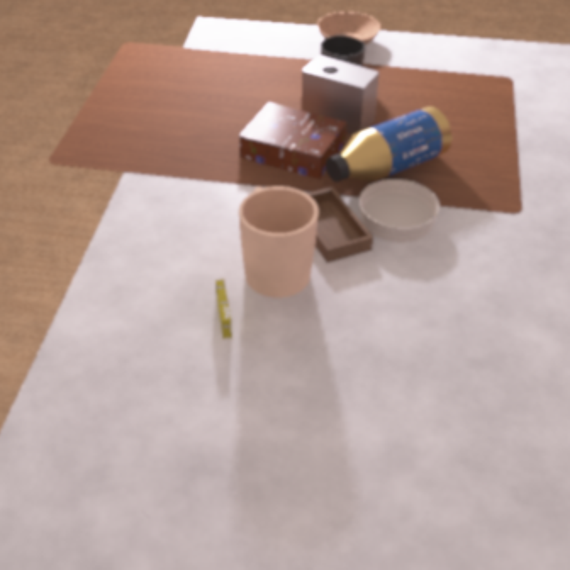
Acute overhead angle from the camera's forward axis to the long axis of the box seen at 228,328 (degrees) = 10
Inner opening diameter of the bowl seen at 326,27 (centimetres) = 8.9
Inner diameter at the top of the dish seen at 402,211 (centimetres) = 8.5
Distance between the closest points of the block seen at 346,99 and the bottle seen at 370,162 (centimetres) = 4.3
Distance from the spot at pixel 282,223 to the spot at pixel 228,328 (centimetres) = 13.8
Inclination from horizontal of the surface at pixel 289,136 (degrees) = 0
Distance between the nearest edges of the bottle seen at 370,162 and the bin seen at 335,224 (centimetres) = 1.0
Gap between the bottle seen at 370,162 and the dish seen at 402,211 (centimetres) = 1.2
